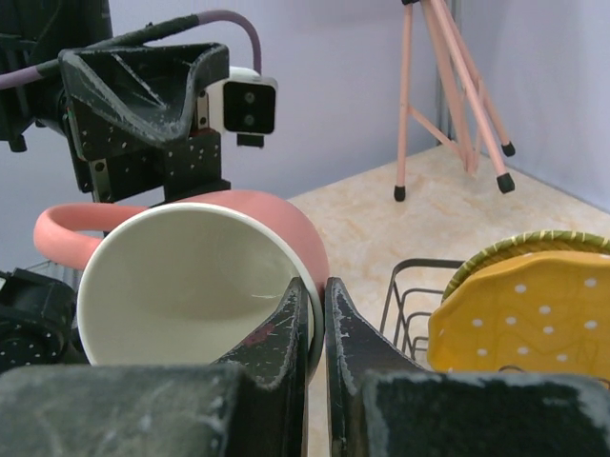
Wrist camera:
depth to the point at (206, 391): 0.033 m.
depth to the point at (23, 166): 0.634 m.
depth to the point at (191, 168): 0.303 m.
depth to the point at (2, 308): 0.388 m.
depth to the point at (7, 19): 0.267 m.
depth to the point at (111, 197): 0.269 m.
